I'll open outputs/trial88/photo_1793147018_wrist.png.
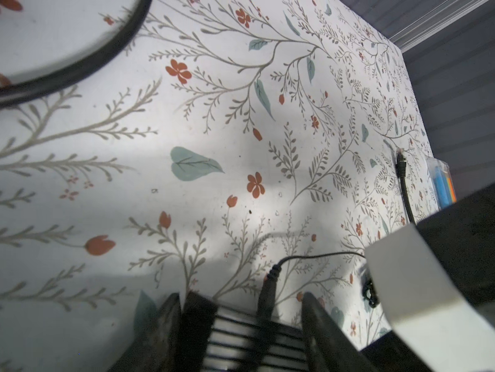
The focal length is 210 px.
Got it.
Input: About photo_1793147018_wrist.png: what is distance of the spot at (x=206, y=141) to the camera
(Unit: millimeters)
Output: 126 millimeters from the camera.
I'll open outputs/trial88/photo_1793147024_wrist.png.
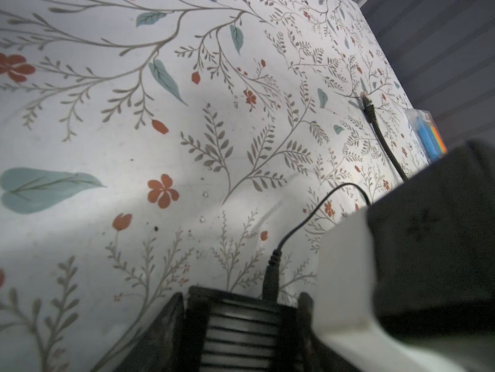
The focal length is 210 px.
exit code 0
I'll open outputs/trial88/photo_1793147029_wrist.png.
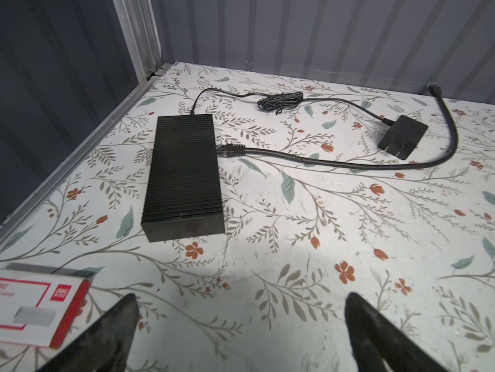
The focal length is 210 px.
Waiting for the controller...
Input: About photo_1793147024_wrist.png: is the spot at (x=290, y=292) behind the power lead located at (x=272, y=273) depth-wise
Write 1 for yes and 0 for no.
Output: 1
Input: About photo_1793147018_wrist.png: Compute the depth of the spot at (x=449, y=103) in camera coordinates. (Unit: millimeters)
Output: The spot at (x=449, y=103) sits about 528 millimeters away.
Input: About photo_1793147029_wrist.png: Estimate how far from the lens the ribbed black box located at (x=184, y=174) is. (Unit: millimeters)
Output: It's about 195 millimeters away.
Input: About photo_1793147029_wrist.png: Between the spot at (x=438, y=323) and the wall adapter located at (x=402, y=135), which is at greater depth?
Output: the wall adapter located at (x=402, y=135)
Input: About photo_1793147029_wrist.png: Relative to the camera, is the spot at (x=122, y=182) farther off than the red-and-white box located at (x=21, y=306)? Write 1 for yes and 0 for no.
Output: 1
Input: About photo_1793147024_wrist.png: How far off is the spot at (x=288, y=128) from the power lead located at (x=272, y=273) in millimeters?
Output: Roughly 123 millimeters.
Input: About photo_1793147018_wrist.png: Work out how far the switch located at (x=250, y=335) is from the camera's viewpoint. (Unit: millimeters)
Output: Estimated at 95 millimeters.
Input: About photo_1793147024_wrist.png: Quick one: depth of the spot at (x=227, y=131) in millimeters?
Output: Roughly 149 millimeters.
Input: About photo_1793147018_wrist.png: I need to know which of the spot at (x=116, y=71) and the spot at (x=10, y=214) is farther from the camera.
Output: The spot at (x=116, y=71) is the farther one.
